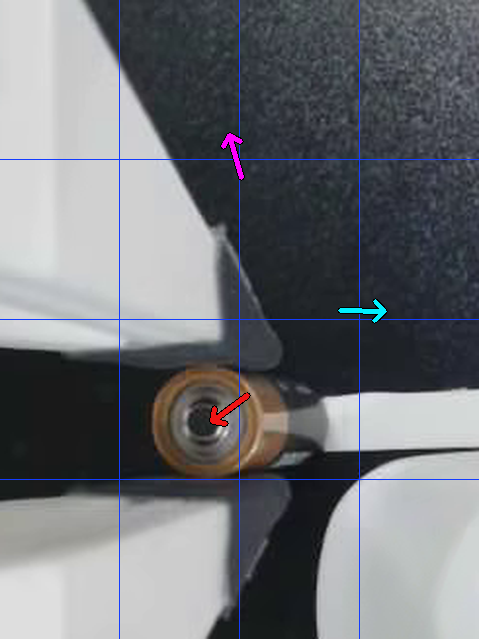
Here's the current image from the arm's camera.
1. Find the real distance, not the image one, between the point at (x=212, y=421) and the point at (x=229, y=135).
Straight line: 3 in.
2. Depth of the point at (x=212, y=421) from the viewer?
5 in or so.
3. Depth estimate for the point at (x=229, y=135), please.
8 in from the camera.
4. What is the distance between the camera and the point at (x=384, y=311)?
Close to 8 in.
